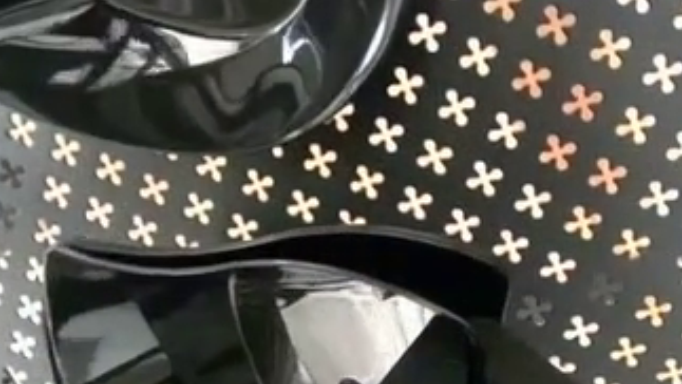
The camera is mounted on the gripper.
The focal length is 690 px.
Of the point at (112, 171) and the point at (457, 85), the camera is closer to the point at (457, 85).
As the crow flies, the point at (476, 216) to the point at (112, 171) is 84 mm.
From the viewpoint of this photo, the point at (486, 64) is 136 mm away.
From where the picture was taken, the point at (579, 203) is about 139 mm away.
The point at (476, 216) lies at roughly 146 mm from the camera.
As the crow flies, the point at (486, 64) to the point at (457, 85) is 7 mm.
